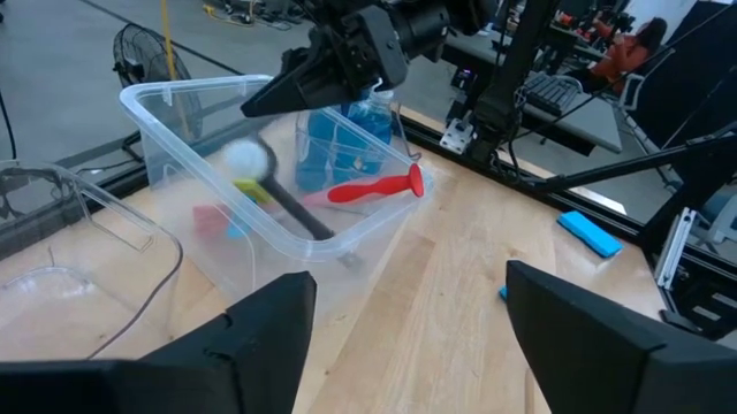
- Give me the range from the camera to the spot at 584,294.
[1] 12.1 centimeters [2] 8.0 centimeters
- 2
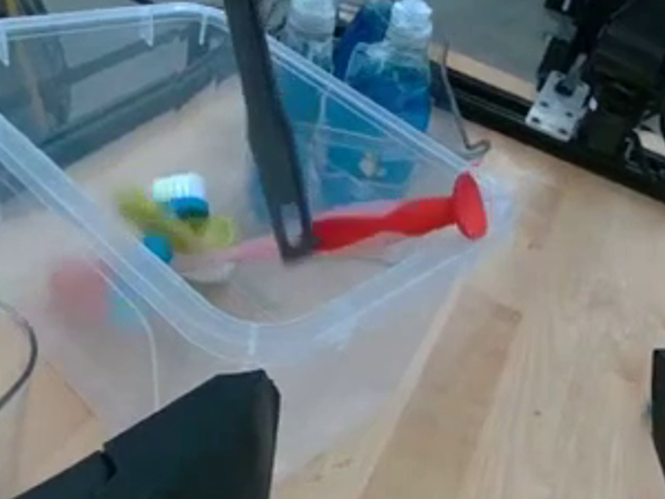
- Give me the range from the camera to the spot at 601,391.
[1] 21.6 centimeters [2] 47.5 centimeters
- 2
